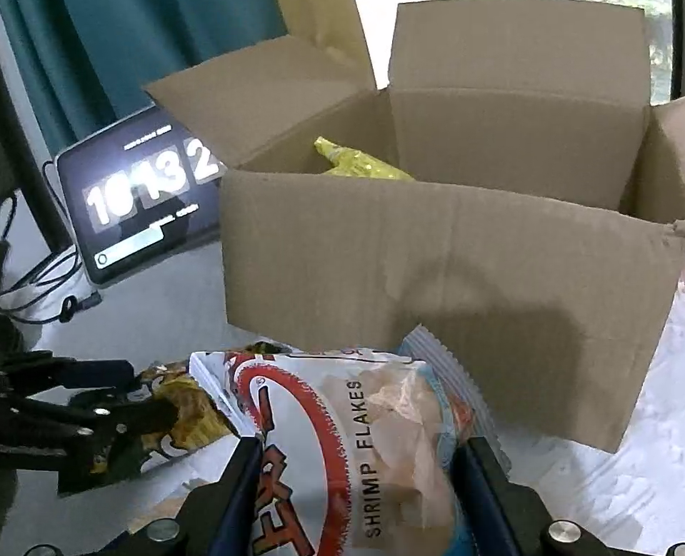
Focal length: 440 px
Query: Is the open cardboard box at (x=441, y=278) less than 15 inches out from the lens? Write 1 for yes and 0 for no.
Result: 1
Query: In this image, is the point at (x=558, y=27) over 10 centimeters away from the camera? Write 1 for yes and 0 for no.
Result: 1
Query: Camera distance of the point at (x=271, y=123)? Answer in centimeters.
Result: 32.2 centimeters.
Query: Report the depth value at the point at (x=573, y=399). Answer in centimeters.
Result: 18.4 centimeters.
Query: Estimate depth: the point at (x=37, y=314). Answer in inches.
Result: 17.3 inches.
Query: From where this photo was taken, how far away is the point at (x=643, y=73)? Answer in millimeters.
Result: 292 millimeters.
